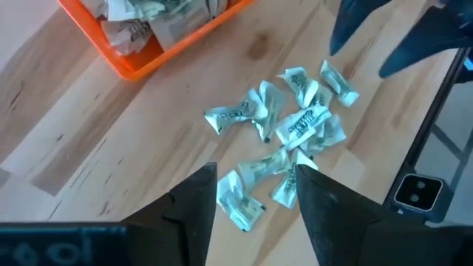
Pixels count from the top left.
Compared with the sweetener packet seen at column 222, row 117, the jaws are further to the right in the image.
Side of the pale green-white packet seen at column 273, row 97 the gripper is on (as seen in the image): left
the on-screen vertical direction for getting the sweetener packet seen at column 222, row 117 to the stray packet seen at column 242, row 207 is down
